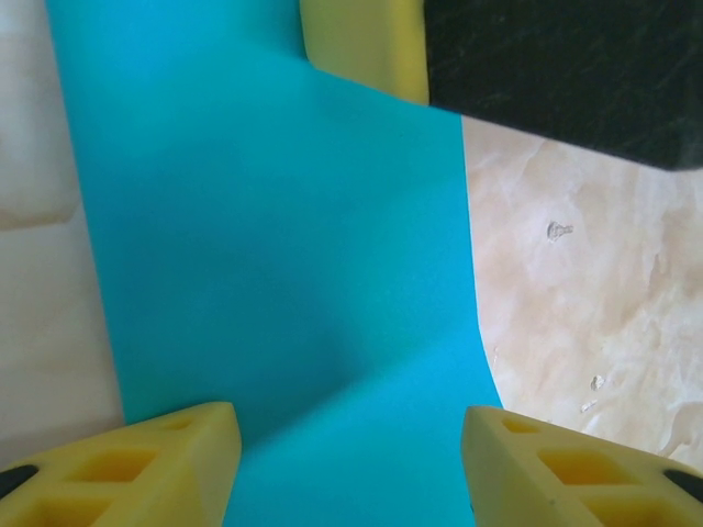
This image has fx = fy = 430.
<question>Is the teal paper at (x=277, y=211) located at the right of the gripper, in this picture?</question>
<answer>No</answer>
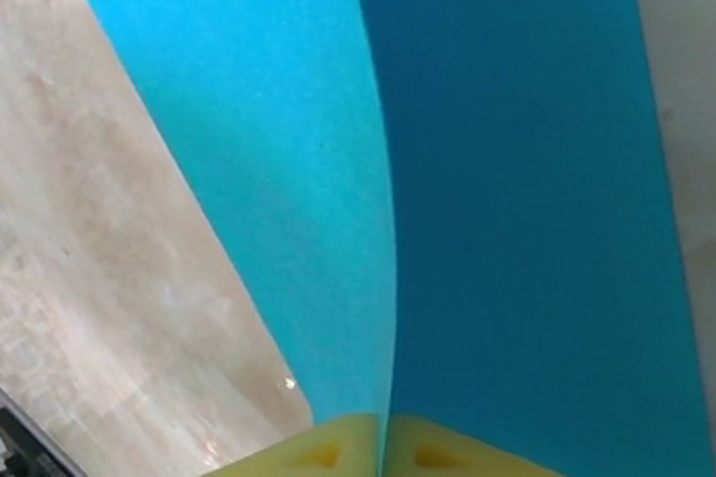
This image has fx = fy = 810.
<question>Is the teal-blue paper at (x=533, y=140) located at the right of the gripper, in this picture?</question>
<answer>Yes</answer>
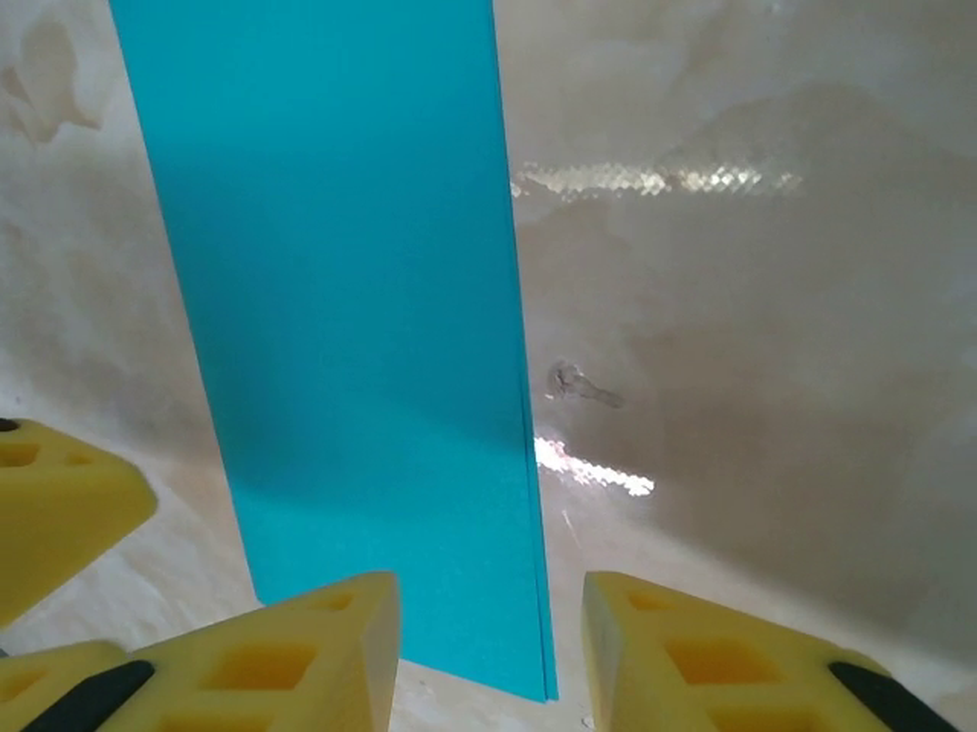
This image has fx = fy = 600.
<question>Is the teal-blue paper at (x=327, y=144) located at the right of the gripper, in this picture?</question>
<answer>No</answer>
